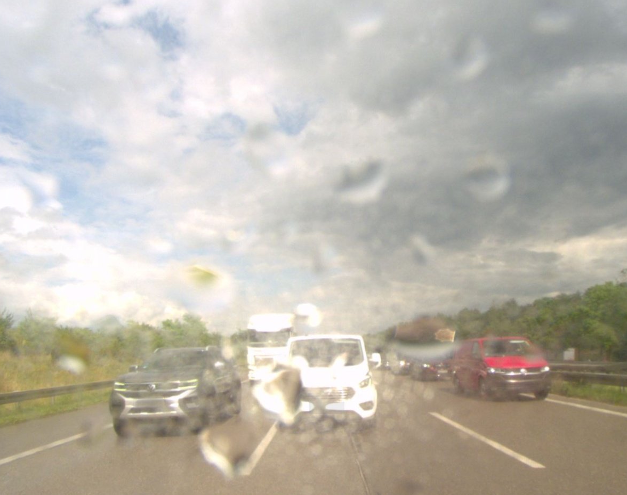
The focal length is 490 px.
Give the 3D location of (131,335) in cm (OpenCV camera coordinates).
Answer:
(-1700, 833, 4547)

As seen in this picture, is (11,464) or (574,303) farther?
(574,303)

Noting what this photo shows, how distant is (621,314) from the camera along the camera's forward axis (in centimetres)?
6371

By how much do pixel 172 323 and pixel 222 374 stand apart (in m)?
56.5

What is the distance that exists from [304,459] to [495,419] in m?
5.80

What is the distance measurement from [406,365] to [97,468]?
25944 mm

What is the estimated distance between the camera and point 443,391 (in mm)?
18355

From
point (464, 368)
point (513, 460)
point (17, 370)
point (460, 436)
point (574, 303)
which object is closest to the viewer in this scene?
point (513, 460)

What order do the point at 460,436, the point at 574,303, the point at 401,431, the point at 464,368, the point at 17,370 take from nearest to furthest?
1. the point at 460,436
2. the point at 401,431
3. the point at 464,368
4. the point at 17,370
5. the point at 574,303

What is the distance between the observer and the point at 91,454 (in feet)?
27.6

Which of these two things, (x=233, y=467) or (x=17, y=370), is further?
(x=17, y=370)

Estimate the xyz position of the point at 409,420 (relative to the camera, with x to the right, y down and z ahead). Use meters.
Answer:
(2.31, 4.11, 10.96)

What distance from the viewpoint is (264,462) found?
6.94m

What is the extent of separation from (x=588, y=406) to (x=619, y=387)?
90 cm

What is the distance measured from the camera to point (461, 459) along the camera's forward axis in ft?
22.5

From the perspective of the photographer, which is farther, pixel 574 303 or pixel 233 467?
pixel 574 303

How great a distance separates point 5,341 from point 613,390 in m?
28.7

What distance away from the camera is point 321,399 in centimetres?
856

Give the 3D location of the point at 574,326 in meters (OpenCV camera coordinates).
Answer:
(41.80, 12.63, 75.51)

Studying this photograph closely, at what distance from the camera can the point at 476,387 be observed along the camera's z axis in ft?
47.2

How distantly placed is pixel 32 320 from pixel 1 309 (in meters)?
29.6

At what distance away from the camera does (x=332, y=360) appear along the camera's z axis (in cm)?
1128

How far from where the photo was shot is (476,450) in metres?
7.38
